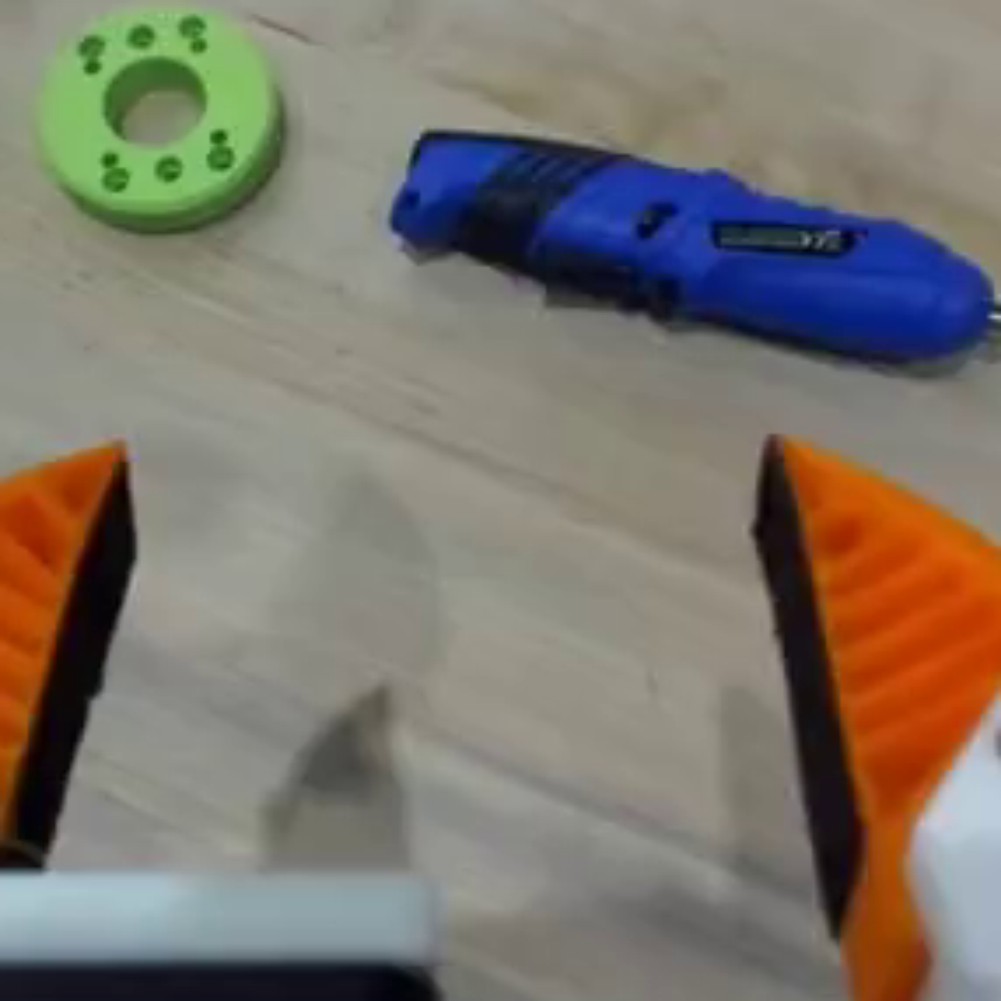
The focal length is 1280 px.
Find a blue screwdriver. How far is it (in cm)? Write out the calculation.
Pixel: (659, 239)
Endpoints: (711, 325), (740, 184)
Span in the image = sqrt((740 - 711)**2 + (325 - 184)**2) = 144 px
Physical span ~ 4.9 cm
Depth = focal length * physical span / span in the image = 1280 * 4.9 / 144 = 43.6 cm
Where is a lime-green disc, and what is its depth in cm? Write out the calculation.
Pixel: (169, 187)
Endpoints: (40, 119), (281, 119)
Span in the image = 281 - 40 = 241 px
Physical span ~ 8.8 cm
Depth = focal length * physical span / span in the image = 1280 * 8.8 / 241 = 46.7 cm
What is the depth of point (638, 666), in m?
0.424
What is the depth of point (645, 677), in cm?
42.2
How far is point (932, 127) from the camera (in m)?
0.488
